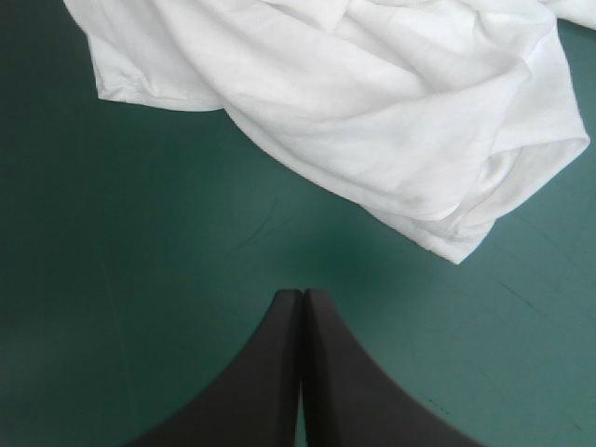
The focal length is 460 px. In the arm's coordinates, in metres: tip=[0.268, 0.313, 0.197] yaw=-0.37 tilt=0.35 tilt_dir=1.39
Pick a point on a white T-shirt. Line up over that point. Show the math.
White T-shirt: at (429, 111)
Going straight down, the gripper lands at: (314, 256)
Error right in the picture ≈ 0.057 m
Error up in the picture ≈ 0.078 m
Picture right, in the arm's axes = (cos(yaw), sin(yaw)) = (cos(-0.37), sin(-0.37)) = (0.932, -0.362)
Picture up, in the arm's axes = (-sin(yaw), cos(yaw)) = (0.362, 0.932)
Move = error right × picture right + error up × picture up = 0.057 × (0.932, -0.362) + 0.078 × (0.362, 0.932) = (0.081, 0.052) m
New position = tip + move = (0.268, 0.313) + (0.081, 0.052) = (0.349, 0.365) m
Distance to move = √(0.081² + 0.052²) = 0.096 m
Lined up already (within 0.02 m)? 0.096 ≥ 0.02, so no
